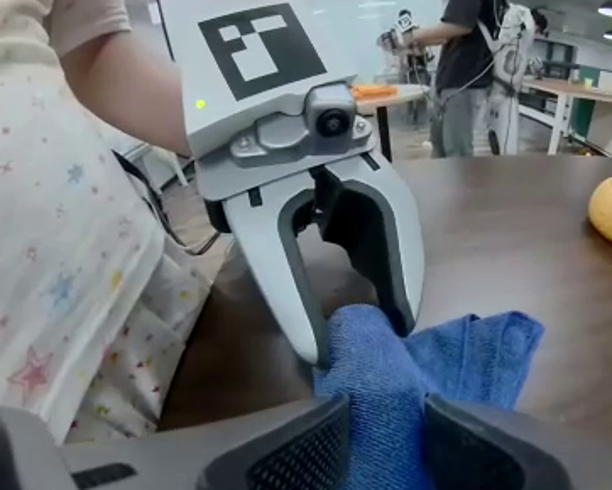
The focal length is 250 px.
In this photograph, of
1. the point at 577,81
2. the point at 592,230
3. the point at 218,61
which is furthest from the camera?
the point at 577,81

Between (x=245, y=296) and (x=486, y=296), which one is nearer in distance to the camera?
(x=486, y=296)

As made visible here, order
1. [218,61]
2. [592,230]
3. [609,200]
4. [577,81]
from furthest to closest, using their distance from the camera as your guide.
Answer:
[577,81] > [592,230] > [609,200] > [218,61]

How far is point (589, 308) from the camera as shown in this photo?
0.12m

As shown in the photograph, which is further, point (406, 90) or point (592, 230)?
point (406, 90)

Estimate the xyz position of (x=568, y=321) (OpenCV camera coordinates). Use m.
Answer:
(0.196, 0.057, 0.121)

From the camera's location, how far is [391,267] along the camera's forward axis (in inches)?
5.12

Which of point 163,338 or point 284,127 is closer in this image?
point 284,127

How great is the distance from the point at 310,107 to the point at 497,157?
0.43 metres

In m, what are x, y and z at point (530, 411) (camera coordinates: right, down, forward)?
(0.127, 0.101, 0.093)

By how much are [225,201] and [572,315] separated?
0.26m

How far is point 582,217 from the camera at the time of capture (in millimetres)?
196

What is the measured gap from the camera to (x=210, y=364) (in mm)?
207

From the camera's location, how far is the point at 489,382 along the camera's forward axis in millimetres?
115

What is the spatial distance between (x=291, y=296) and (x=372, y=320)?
43mm

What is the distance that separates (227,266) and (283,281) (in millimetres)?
207

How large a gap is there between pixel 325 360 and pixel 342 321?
23 millimetres

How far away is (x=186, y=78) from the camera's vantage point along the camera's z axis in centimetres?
11.5

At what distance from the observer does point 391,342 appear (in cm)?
11.5

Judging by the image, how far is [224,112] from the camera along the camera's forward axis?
0.378 feet

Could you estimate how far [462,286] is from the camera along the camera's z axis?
0.19 meters

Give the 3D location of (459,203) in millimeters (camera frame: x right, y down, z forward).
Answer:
(189, -58, 283)

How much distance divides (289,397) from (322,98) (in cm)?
18.3
